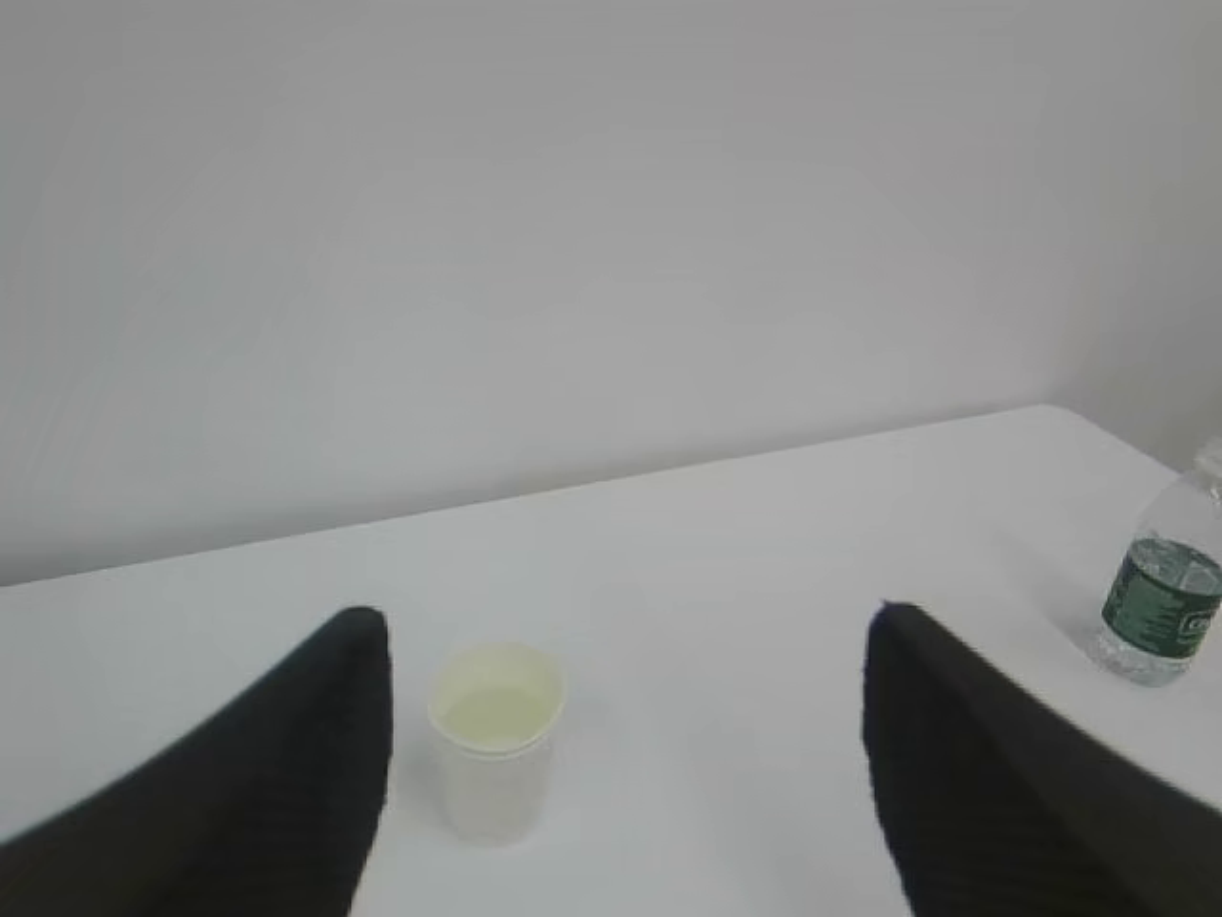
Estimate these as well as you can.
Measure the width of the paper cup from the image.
5.8 centimeters
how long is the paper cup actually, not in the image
10.0 centimeters
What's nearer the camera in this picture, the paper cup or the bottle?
The paper cup
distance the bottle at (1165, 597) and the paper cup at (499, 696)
41.7 centimeters
